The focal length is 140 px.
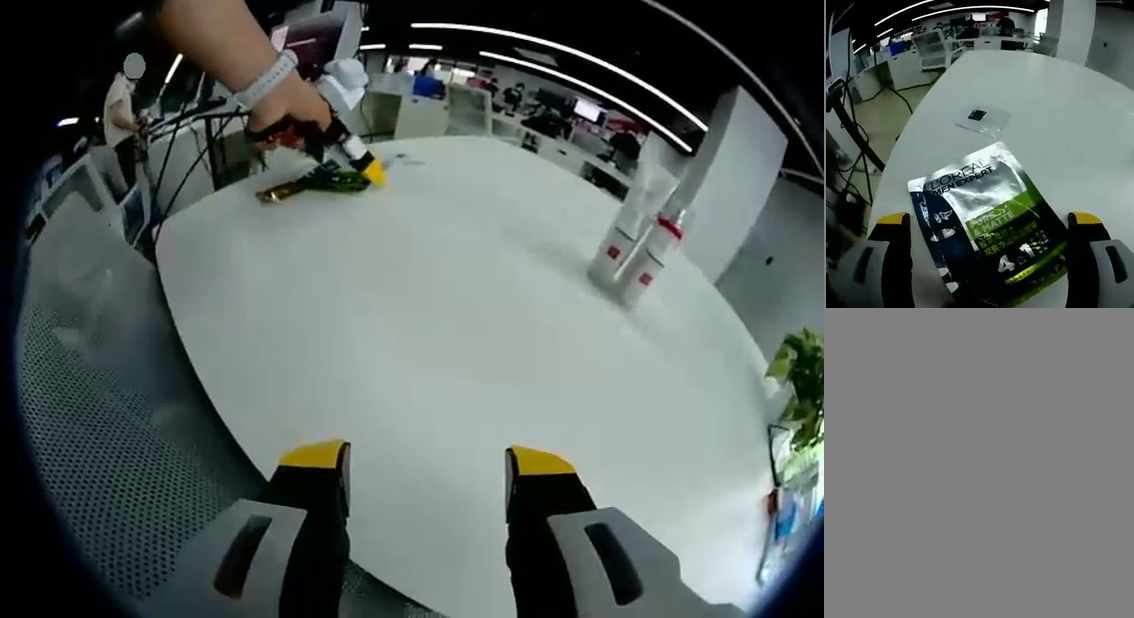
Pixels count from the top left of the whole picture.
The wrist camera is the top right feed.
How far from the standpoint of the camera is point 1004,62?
423mm

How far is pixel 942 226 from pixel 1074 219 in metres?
0.113

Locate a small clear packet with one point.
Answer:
[983,118]

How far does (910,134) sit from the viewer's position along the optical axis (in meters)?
0.191

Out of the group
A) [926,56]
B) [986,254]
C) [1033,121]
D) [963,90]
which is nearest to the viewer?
[986,254]

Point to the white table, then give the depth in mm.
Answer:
(1072,127), 186 mm

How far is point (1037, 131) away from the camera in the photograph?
0.182m

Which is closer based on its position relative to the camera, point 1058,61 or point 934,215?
point 934,215

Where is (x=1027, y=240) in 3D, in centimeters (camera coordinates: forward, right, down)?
(9.6, 4.0, 7.6)

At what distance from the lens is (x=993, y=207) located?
11.9cm

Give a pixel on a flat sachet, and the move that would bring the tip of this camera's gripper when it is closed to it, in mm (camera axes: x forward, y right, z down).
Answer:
(991, 221), offset (-14, 3, 10)

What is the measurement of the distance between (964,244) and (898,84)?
266.3 centimetres

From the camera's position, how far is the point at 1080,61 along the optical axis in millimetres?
1619

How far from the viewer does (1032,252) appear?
0.089m

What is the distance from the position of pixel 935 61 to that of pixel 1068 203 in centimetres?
172.7

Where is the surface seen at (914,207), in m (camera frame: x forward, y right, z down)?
(0.122, -0.069, 0.054)

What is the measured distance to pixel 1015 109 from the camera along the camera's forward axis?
0.706 ft

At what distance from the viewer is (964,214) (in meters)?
0.116

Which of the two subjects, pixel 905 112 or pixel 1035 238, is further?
pixel 905 112

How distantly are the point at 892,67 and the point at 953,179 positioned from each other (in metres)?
2.576
